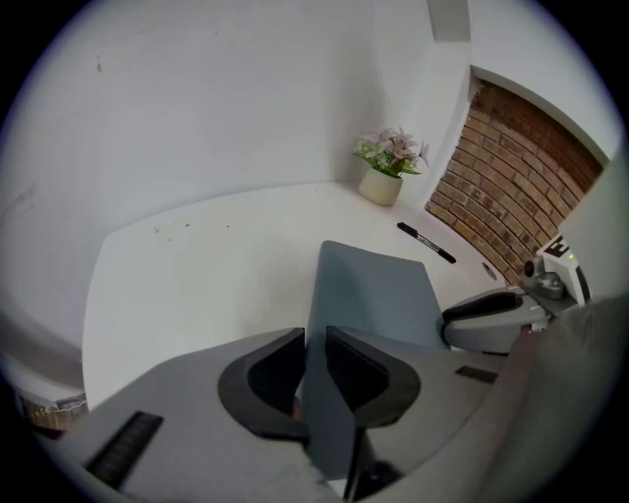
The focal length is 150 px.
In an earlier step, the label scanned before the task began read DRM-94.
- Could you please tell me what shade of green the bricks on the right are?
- They're reddish-brown, not green.
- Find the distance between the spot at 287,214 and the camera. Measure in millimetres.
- Around 246 millimeters
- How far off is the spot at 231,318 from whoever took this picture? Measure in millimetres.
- Around 112 millimeters
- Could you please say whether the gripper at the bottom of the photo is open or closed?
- The gripper is nearly closed, with only a narrow gap between its fingertips.
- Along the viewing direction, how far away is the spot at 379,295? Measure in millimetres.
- Around 145 millimeters
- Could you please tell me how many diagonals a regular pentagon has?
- A regular pentagon has five diagonals.
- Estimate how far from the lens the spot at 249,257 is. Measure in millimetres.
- Around 164 millimeters
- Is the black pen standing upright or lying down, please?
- Lying down.
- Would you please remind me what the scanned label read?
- DRM-94
